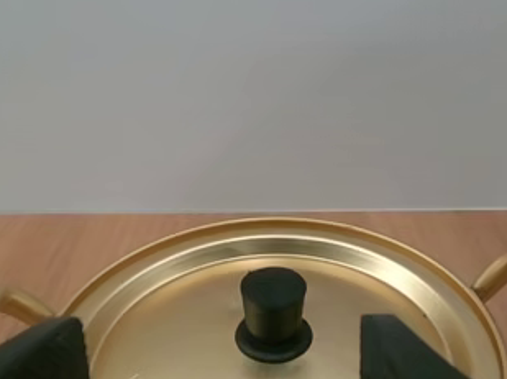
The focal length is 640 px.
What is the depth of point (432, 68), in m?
0.402
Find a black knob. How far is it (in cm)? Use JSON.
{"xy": [274, 333], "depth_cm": 21.9}
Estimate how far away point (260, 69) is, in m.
0.401
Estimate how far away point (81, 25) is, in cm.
38.5
